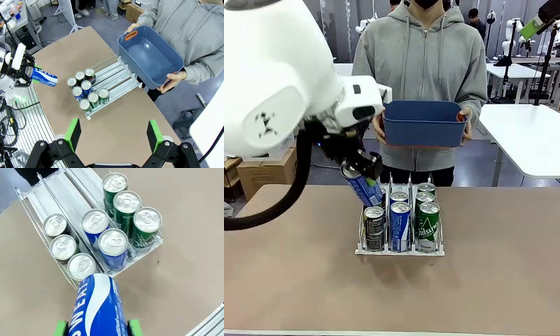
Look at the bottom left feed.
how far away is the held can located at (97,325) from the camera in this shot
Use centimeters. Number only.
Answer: 11.8
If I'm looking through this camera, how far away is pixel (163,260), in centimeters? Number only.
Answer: 46.3
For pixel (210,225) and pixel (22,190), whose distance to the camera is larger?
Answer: pixel (22,190)
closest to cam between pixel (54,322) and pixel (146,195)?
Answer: pixel (54,322)
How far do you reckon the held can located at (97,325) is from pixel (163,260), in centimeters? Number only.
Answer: 37.2
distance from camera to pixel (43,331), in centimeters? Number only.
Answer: 42.7
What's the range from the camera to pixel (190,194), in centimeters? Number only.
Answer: 51.4
